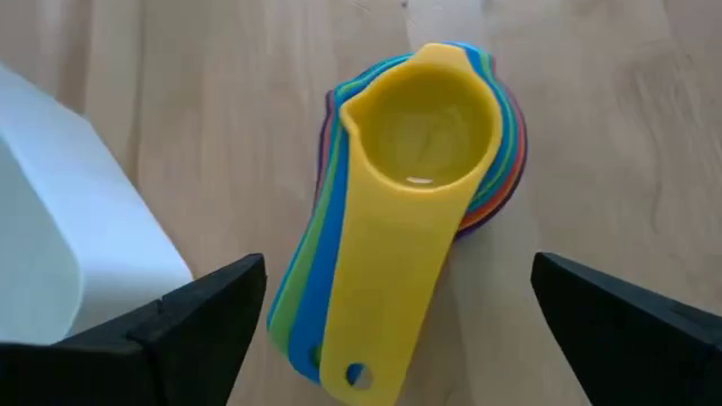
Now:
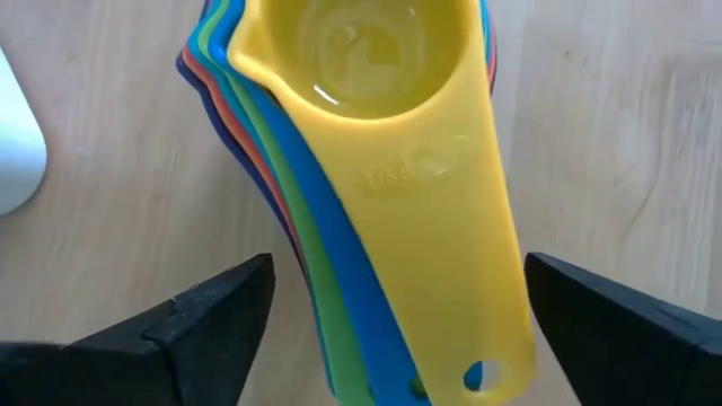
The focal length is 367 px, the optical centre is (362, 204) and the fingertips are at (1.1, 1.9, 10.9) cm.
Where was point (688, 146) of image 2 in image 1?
[679, 123]
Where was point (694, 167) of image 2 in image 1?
[693, 138]
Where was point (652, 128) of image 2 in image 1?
[638, 119]
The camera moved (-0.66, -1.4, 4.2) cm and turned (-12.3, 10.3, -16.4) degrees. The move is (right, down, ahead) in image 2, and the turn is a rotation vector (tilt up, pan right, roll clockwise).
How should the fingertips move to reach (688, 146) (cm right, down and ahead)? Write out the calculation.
In image 1: (679, 123)
Lens distortion: small
With the camera's turn undone = (679, 123) rotated by (12.3, -10.3, 16.4) degrees = (608, 132)
Shift in x = 608 − 688 = -80 px
Pixels from centre = 608 − 362 = 246 px
Depth = (focal length × move right − pixels from centre × move ahead) ÷ shift = (367 × (-0.66) − 246 × 4.2) ÷ (-80) = (-242.22 − 1033.2) ÷ (-80) = -1275.42 ÷ (-80) = 15.9 cm
Right of the camera ≈ 14.3 cm
Down from the camera ≈ -2.6 cm
Offset = (right, down, depth) − fingertips = (14.3, -2.6, 15.9) − (1.1, 1.9, 10.9) = (13.2, -4.5, 5.0) cm
Between the fingers? no
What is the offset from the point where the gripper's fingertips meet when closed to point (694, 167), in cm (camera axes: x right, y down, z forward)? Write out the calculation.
In image 1: (693, 138)
Lens distortion: small
With the camera's turn undone = (693, 138) rotated by (12.3, -10.3, 16.4) degrees = (612, 148)
Shift in x = 612 − 694 = -82 px
Pixels from centre = 612 − 362 = 250 px
Depth = (focal length × move right − pixels from centre × move ahead) ÷ shift = (367 × (-0.66) − 250 × 4.2) ÷ (-82) = (-242.22 − 1050) ÷ (-82) = -1292.22 ÷ (-82) = 15.8 cm
Right of the camera ≈ 14.5 cm
Down from the camera ≈ -1.6 cm
Offset = (right, down, depth) − fingertips = (14.5, -1.6, 15.8) − (1.1, 1.9, 10.9) = (13.4, -3.5, 4.9) cm
Between the fingers? no
